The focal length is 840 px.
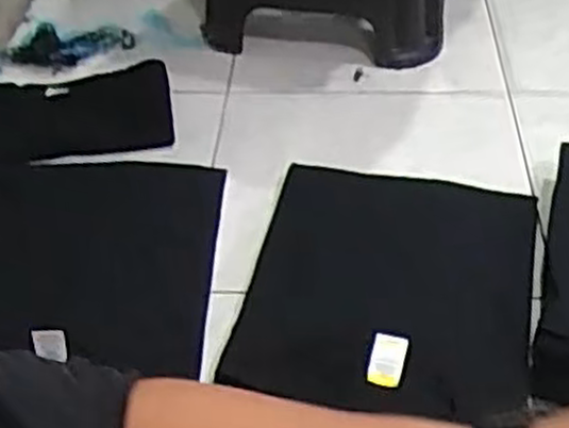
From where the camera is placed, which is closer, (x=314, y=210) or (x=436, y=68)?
(x=314, y=210)

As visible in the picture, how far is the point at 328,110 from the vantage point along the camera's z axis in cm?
131.9

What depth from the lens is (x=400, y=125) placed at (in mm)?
1243

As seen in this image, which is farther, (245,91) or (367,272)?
(245,91)

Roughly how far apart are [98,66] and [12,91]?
6.00 inches

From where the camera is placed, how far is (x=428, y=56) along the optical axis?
1.38m

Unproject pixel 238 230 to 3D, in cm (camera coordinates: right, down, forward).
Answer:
(-5.9, 2.1, 107.5)

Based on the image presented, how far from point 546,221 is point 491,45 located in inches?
19.96

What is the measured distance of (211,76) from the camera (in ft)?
4.55

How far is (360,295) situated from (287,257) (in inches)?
4.79

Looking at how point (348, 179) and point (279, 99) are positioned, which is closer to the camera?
point (348, 179)

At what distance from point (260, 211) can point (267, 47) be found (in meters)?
0.51

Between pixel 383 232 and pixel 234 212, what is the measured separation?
20.8 cm

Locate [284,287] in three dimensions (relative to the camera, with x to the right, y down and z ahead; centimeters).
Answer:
(0.0, 8.7, 98.8)

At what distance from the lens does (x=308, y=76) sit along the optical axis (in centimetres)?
138.8

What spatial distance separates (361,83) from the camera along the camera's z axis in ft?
4.43

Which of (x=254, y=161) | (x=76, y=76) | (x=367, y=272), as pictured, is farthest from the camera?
(x=76, y=76)

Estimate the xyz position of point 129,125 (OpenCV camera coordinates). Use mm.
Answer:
(-241, -138, 1304)

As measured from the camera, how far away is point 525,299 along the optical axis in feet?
2.89

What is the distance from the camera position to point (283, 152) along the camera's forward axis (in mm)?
1279

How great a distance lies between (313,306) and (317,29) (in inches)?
26.74

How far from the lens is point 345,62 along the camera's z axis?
4.623 feet

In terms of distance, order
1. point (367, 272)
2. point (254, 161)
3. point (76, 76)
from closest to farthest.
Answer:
point (367, 272)
point (254, 161)
point (76, 76)
